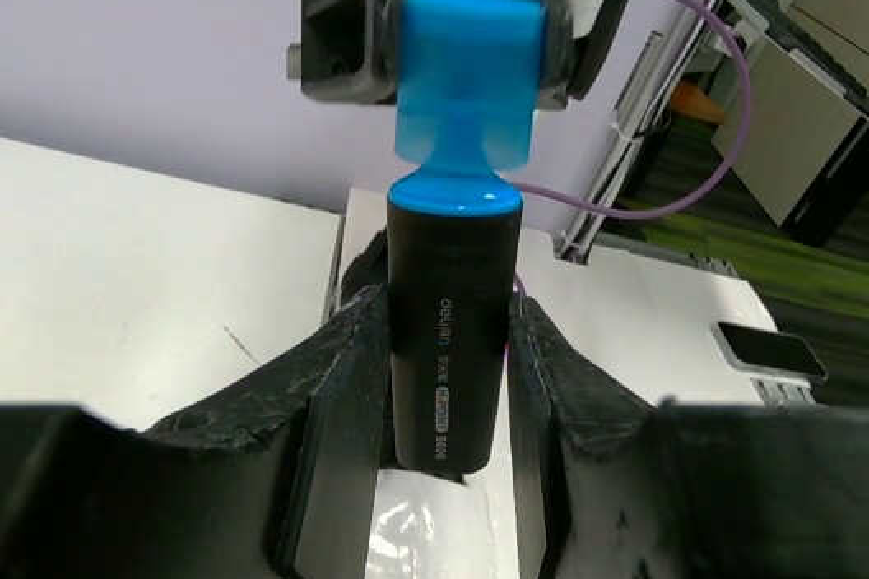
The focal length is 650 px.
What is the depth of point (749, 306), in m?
0.915
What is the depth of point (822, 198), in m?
3.101
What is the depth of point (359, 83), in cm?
13.8
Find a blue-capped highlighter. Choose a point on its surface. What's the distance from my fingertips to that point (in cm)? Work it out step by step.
Where the fingertips would meet: pixel (447, 308), depth ≈ 14.9 cm
Blue-capped highlighter: pixel (471, 45), depth ≈ 11.3 cm
Forward = object depth − fingertip depth = 11.3 − 14.9 = -3.6 cm
Right of the fingertips ≈ 0.6 cm
Down from the fingertips ≈ -5.0 cm
Total distance = √(forward² + right² + down²) = √((-3.6)² + 0.6² + (-5.0)²) = 6.2 cm
